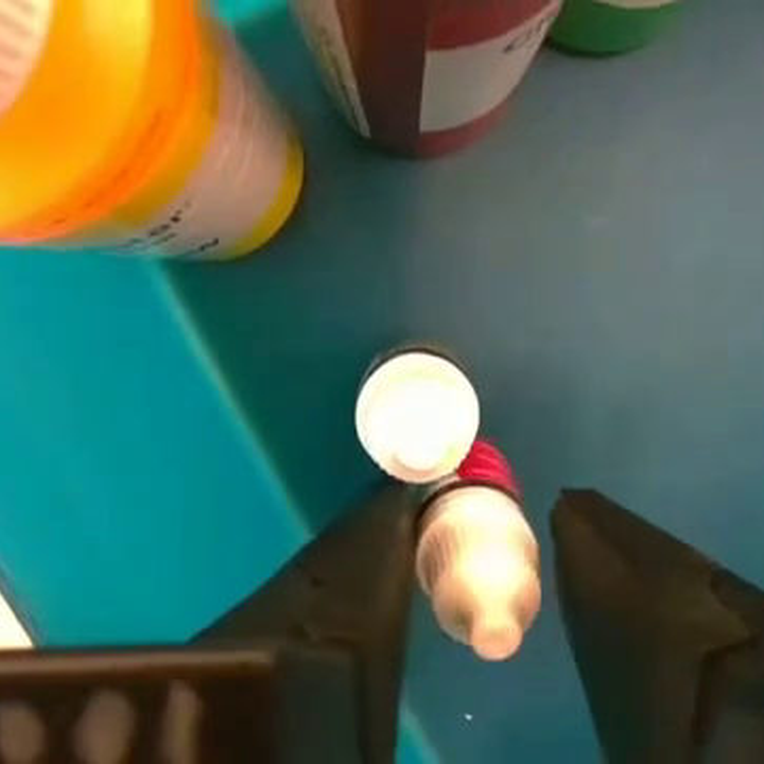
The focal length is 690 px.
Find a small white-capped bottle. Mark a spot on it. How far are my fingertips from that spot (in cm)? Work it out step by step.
Where the fingertips would meet: pixel (491, 508), depth ≈ 11.0 cm
Small white-capped bottle: pixel (414, 400), depth ≈ 9.0 cm
Ahead = object depth - fingertip depth = 9.0 - 11.0 = -2.0 cm
Right of the fingertips ≈ -1.2 cm
Down from the fingertips ≈ -1.8 cm
Distance = √(ahead² + right² + down²) = √((-2.0)² + (-1.2)² + (-1.8)²) = 2.9 cm
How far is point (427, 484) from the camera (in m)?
0.103
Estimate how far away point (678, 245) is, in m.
0.128
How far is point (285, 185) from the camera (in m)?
0.110
